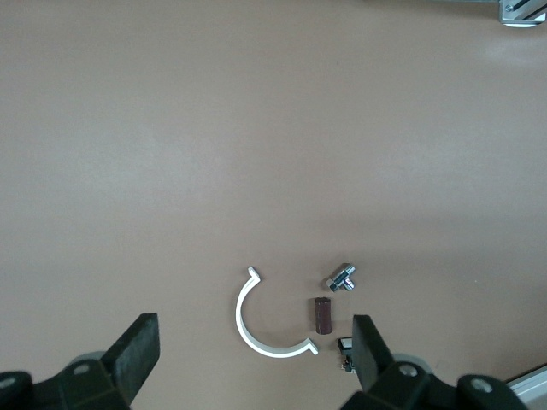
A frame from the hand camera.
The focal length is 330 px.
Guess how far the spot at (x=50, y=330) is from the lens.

60.3 cm from the camera.

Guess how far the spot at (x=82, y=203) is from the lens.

59.2 cm from the camera.

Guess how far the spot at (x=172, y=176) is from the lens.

59.6 cm from the camera.

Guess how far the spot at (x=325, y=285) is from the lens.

62.0 cm from the camera.

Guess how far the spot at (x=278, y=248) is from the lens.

61.2 cm from the camera.

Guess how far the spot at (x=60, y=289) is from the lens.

59.9 cm from the camera.

